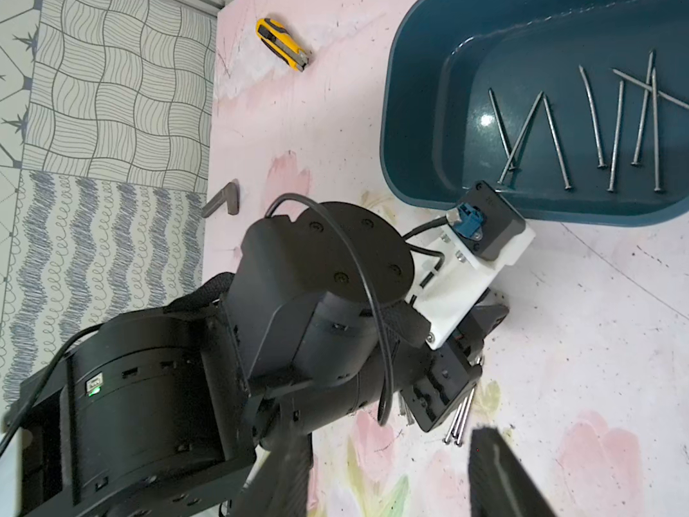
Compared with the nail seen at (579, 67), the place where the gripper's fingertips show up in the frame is lower.
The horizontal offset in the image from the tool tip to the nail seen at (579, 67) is 14 cm right.
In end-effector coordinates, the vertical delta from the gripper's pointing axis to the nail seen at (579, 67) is 3 cm up.
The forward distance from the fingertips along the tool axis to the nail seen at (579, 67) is 27 cm.
